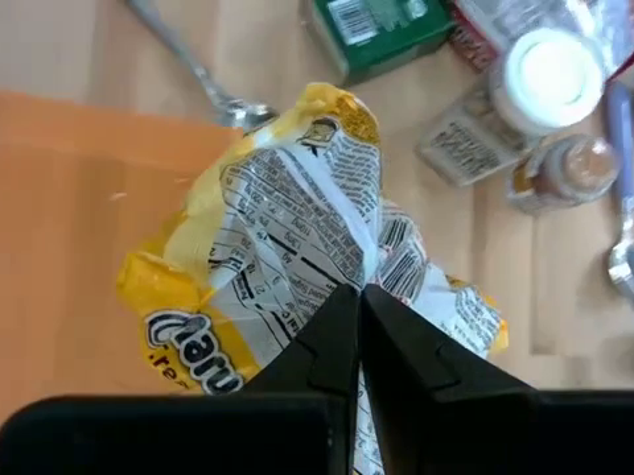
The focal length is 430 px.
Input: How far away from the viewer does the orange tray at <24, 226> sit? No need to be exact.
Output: Looks like 10 inches.
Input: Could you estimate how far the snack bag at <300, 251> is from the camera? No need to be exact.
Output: 4 inches.
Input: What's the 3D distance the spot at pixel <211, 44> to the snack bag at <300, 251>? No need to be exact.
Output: That's roughly 9 inches.
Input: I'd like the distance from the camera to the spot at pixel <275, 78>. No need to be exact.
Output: Approximately 11 inches.
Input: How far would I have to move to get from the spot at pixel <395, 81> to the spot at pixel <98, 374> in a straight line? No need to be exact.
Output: About 10 inches apart.
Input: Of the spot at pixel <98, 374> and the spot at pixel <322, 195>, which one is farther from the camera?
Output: It's the spot at pixel <98, 374>.
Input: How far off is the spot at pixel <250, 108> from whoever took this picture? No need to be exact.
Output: Approximately 10 inches.
